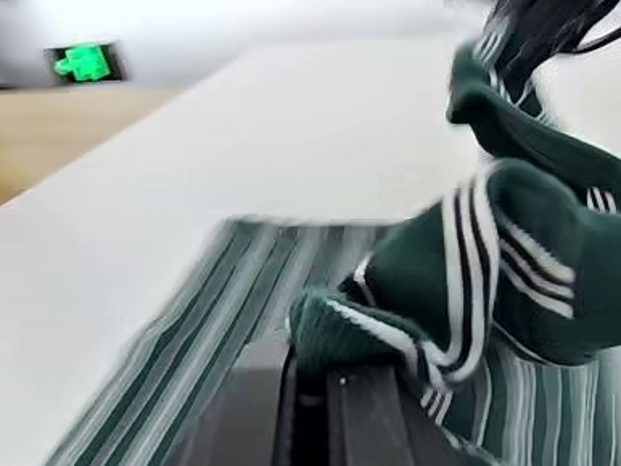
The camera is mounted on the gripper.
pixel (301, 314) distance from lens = 8.3 cm
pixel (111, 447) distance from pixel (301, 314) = 20.4 cm
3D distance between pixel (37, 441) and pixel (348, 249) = 22.2 cm
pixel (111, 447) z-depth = 23.5 cm
